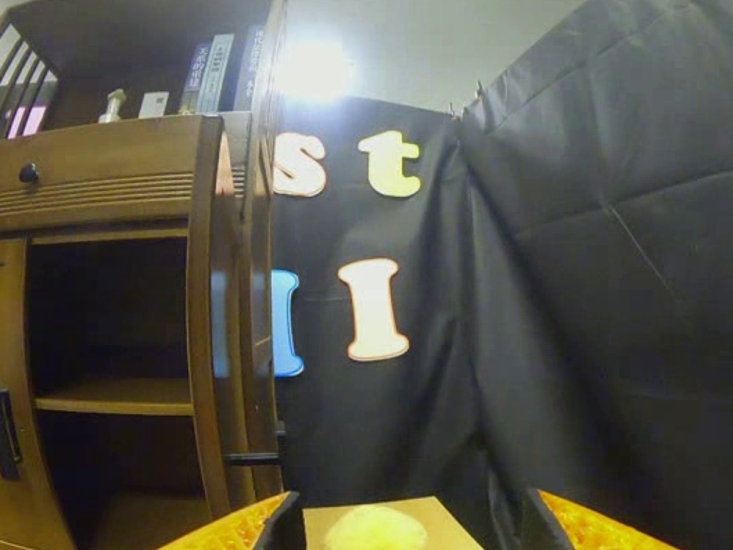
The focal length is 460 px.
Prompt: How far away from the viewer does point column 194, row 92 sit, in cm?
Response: Its depth is about 26.0 centimetres.

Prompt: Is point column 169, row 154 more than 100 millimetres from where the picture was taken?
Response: Yep.

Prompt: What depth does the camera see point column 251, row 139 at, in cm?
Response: 20.1 centimetres from the camera.

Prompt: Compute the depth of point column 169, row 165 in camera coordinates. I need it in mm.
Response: About 182 millimetres.

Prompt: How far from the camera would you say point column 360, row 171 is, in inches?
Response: Roughly 23.0 inches.

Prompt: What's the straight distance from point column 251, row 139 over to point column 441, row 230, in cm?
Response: 41.5 centimetres

